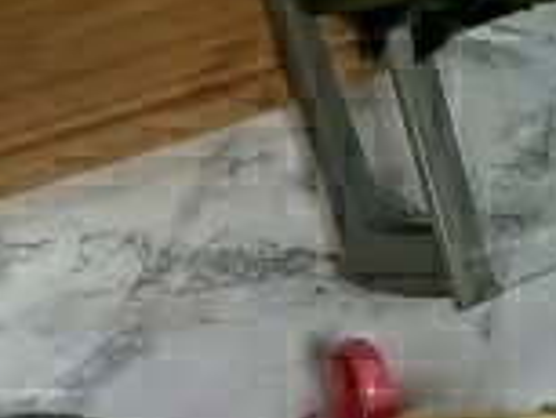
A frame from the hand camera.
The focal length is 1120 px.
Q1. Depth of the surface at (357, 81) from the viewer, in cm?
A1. Roughly 51.0 centimetres.

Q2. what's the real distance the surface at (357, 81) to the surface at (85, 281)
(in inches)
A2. About 6.0 inches.

